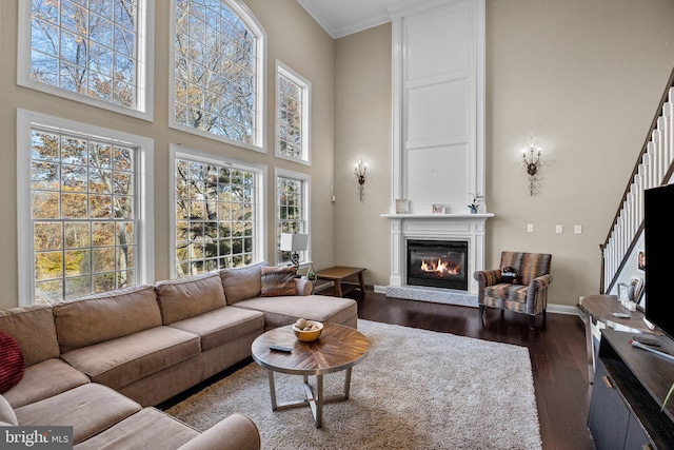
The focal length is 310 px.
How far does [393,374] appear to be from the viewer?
109 inches

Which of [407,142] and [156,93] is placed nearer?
[156,93]

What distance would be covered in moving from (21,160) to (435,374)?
3.77m

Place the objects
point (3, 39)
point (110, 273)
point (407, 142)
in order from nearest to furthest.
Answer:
point (3, 39)
point (110, 273)
point (407, 142)

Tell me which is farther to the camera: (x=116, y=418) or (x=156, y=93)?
(x=156, y=93)

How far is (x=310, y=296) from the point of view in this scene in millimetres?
3852

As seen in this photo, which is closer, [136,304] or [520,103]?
[136,304]

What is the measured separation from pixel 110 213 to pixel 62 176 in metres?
0.49

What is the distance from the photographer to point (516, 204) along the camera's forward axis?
5.01 metres

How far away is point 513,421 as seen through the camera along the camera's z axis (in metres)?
2.13

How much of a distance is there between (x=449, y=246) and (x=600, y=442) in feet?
12.6

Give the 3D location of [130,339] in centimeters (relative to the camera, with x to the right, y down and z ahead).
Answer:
(-161, 89, 242)

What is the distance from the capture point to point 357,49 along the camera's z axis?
6.32 metres

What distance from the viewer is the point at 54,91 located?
99.2 inches

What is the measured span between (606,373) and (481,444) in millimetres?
824

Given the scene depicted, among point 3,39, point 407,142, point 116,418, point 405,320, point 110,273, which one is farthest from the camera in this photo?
point 407,142

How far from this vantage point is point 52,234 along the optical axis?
8.61 ft

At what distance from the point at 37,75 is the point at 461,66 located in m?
5.56

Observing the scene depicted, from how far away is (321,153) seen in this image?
6.18m

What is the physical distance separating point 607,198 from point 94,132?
6286 mm

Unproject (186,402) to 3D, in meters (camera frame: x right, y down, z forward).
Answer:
(-1.14, 1.35, 2.38)

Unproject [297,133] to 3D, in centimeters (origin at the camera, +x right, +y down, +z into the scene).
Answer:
(-72, -167, 569)

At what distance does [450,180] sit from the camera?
546 cm
